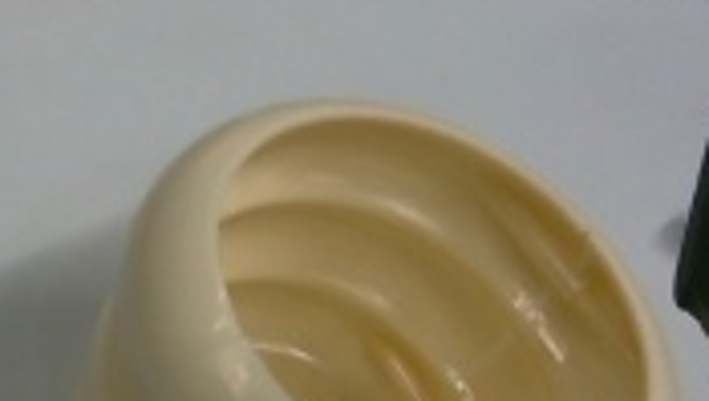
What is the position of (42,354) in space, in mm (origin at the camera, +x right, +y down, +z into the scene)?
(-82, 41, 225)

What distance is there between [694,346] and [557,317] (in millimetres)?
146

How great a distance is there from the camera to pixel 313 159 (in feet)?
0.634

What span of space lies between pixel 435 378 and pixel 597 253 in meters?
0.065

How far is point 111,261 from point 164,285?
4.62 inches

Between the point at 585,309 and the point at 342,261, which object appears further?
the point at 342,261

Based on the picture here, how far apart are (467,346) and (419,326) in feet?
0.044

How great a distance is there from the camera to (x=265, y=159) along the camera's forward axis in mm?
183

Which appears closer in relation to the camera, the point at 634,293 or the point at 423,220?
the point at 634,293

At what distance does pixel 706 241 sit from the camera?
93 mm

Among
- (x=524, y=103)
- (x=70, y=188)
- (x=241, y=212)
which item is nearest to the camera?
(x=241, y=212)

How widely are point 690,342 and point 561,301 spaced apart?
0.148 meters

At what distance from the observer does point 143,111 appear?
0.294 metres

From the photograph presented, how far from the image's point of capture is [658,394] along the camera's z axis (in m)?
0.164

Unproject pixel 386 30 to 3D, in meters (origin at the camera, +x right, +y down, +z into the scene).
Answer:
(0.013, -0.072, 0.377)

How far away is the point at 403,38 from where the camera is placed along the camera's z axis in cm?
37.8

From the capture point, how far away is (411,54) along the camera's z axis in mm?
372

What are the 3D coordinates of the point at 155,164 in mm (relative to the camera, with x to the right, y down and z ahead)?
(-64, -11, 281)

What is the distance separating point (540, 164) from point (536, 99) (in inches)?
1.54

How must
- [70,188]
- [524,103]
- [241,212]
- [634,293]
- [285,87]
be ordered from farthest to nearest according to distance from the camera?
[524,103]
[285,87]
[70,188]
[241,212]
[634,293]

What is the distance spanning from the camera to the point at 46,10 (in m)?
0.307

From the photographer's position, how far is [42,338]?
0.748ft

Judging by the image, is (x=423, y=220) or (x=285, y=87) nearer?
(x=423, y=220)
